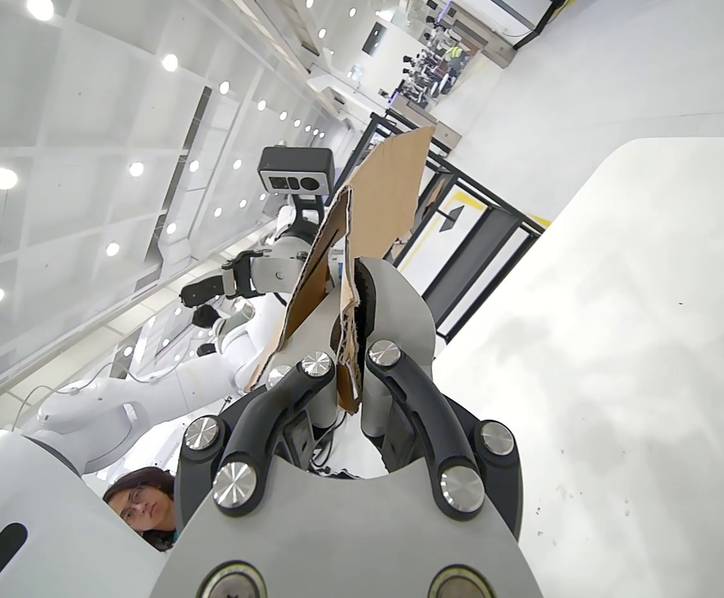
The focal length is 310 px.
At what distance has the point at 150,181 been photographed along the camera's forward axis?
416.2 centimetres

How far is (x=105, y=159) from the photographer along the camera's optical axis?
11.337 feet

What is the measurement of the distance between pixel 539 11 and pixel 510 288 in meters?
3.727

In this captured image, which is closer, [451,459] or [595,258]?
[451,459]

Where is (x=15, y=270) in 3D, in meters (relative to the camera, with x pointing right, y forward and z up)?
(-3.814, 3.216, 0.296)

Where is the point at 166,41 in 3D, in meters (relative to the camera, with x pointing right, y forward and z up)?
(-2.284, 3.245, 2.959)

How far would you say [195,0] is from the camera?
3.215m

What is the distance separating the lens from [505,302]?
22.02 inches

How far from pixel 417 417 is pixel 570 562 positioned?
0.344 meters

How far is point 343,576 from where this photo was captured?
5.1 centimetres

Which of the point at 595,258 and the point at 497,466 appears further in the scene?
the point at 595,258

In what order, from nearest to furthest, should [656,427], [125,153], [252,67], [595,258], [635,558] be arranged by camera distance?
[635,558] → [656,427] → [595,258] → [125,153] → [252,67]

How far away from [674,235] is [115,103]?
471.8 centimetres

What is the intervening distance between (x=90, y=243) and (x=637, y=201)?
5278 millimetres

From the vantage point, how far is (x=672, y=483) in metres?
0.235

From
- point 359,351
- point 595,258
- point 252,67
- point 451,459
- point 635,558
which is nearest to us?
point 451,459

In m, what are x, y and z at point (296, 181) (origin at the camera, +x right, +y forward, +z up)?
(-0.063, 0.277, 0.106)

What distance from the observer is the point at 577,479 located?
12.26 inches

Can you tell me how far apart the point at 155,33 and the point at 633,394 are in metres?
4.857

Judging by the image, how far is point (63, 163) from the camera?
3.076 m

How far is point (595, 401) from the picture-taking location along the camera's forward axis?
1.083 feet

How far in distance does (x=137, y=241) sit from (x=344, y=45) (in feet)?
15.824

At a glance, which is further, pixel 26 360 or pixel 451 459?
pixel 26 360
